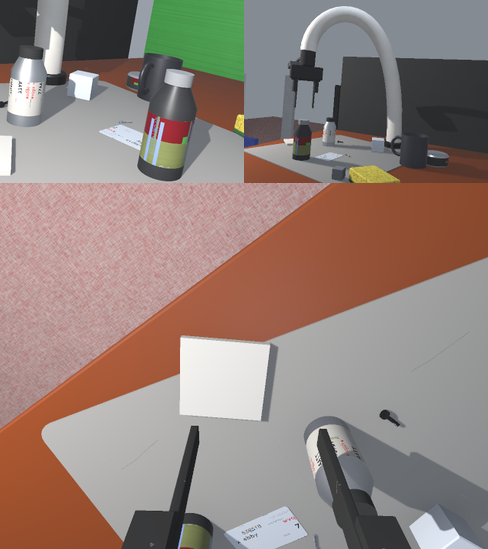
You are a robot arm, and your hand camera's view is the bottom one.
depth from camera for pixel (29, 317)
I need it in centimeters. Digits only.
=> 103.0
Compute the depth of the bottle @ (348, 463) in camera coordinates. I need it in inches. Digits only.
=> 10.3
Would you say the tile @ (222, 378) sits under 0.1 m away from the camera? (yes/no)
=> no
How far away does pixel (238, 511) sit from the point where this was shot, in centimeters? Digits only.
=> 37.9
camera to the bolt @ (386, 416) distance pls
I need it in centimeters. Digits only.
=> 31.5
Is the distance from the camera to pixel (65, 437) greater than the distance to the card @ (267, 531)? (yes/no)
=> no
